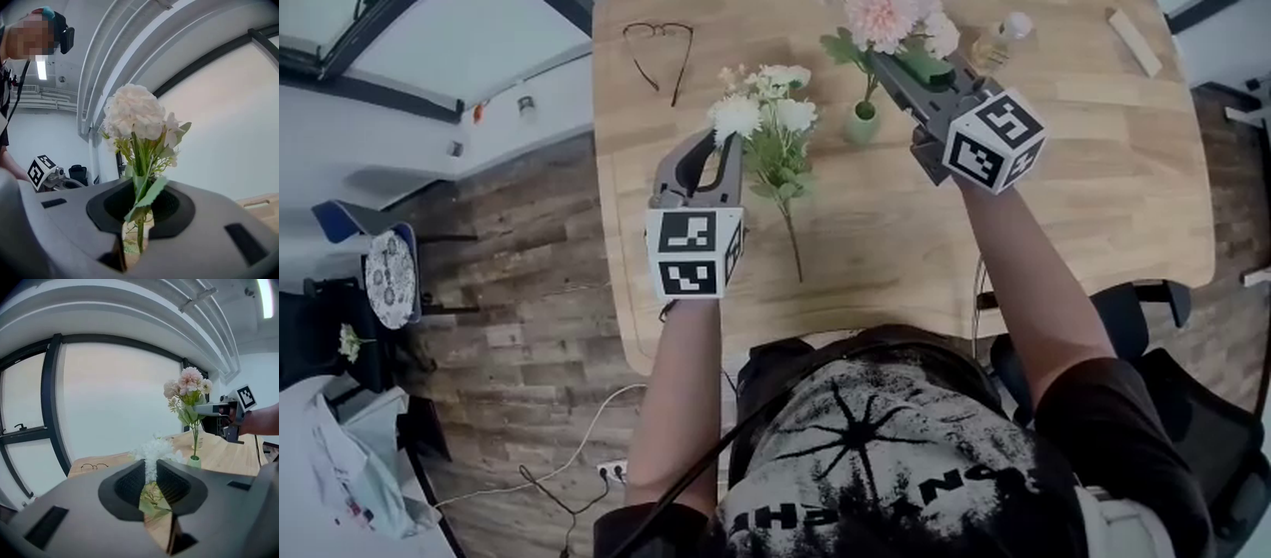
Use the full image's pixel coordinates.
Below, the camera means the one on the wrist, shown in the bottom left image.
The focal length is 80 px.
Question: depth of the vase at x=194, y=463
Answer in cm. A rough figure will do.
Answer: 19 centimetres

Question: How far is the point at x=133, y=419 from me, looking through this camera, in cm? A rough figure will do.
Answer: 91 centimetres

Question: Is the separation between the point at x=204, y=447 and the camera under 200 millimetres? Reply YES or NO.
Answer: NO

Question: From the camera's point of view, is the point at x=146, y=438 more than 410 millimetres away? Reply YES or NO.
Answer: YES

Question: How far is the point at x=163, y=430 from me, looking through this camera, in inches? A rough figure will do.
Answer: 44 inches

